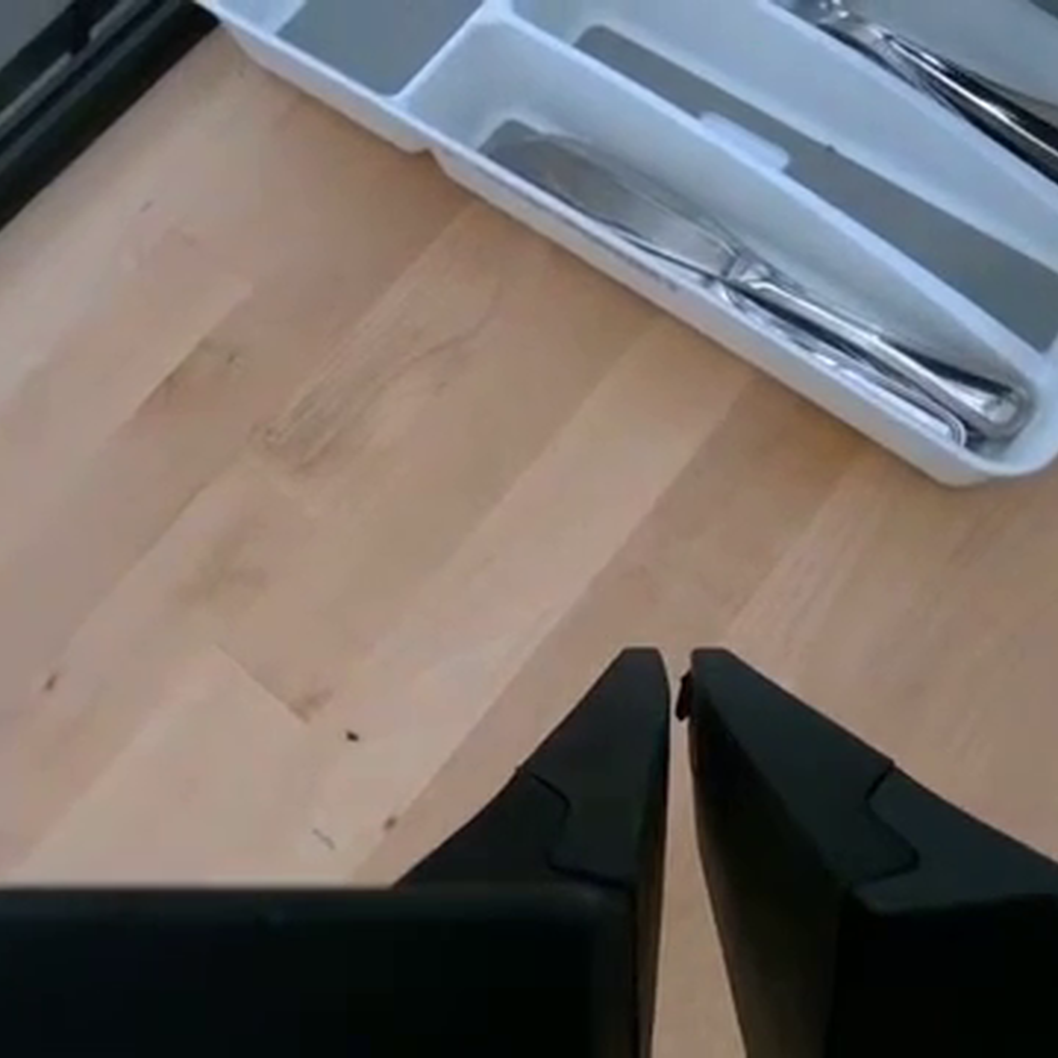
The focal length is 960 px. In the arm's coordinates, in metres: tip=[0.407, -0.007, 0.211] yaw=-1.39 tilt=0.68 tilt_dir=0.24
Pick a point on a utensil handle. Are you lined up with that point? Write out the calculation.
Utensil handle: pixel (988, 407)
Where the gripper would land if lowered straight down: (656, 805)
Gap right in the picture ~ 0.119 m
Gap up in the picture ~ 0.132 m
Picture right, in the arm's axes = (cos(yaw), sin(yaw)) = (cos(-1.39), sin(-1.39)) = (0.180, -0.984)
Picture up, in the arm's axes = (-sin(yaw), cos(yaw)) = (0.984, 0.180)
Move = gap right * picture right + gap up * picture up = 0.119 * (0.180, -0.984) + 0.132 * (0.984, 0.180) = (0.151, -0.093) m
Goal = tip + move = (0.407, -0.007) + (0.151, -0.093) = (0.558, -0.100) m
Length of the move = sqrt(0.151**2 + (-0.093)**2) = 0.177 m
Lined up (within 0.02 m)? 0.177 >= 0.02, so no
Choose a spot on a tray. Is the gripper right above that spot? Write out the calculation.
Tray: pixel (703, 86)
Where the gripper would land if lowered straight down: (656, 805)
Gap right in the picture ~ 0.027 m
Gap up in the picture ~ 0.285 m
Picture right, in the arm's axes = (cos(yaw), sin(yaw)) = (cos(-1.39), sin(-1.39)) = (0.180, -0.984)
Picture up, in the arm's axes = (-sin(yaw), cos(yaw)) = (0.984, 0.180)
Move = gap right * picture right + gap up * picture up = 0.027 * (0.180, -0.984) + 0.285 * (0.984, 0.180) = (0.285, 0.025) m
Goal = tip + move = (0.407, -0.007) + (0.285, 0.025) = (0.692, 0.018) m
Length of the move = sqrt(0.285**2 + 0.025**2) = 0.286 m
Lined up (within 0.02 m)? 0.286 >= 0.02, so no
